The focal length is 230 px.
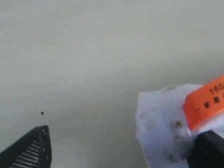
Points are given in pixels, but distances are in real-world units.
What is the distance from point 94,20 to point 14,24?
0.10m

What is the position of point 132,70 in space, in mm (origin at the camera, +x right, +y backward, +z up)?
(20, -219, 13)

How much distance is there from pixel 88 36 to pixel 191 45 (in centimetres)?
10.3

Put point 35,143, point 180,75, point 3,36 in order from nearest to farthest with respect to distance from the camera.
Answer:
1. point 35,143
2. point 180,75
3. point 3,36

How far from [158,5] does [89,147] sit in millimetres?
154

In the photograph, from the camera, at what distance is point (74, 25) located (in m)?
0.24

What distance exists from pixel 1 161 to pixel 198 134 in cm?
8.1

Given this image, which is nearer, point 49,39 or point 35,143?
point 35,143

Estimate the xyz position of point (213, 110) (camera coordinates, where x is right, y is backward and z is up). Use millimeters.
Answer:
(40, -89, -10)

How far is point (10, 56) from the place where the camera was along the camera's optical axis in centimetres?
25.5

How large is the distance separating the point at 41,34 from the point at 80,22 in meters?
0.05

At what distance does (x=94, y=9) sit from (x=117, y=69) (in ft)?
0.24

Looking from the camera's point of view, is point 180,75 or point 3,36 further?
point 3,36

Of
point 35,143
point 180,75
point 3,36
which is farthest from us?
point 3,36

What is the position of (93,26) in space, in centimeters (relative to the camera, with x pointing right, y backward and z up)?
(-2.0, -23.9, 6.1)

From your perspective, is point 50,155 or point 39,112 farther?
point 39,112

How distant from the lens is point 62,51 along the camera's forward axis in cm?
24.1

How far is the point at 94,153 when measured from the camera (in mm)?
211

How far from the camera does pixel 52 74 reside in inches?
9.38

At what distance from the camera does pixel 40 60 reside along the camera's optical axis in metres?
0.24

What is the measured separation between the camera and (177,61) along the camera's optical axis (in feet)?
0.69

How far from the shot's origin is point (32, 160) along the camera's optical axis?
0.322 ft

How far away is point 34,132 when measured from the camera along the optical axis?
0.11m
